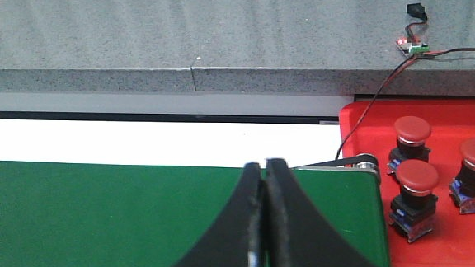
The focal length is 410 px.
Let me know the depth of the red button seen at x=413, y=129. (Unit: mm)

429 mm.

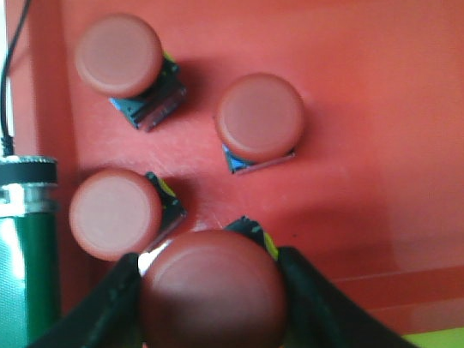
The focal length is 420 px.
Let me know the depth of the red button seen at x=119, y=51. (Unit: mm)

186 mm.

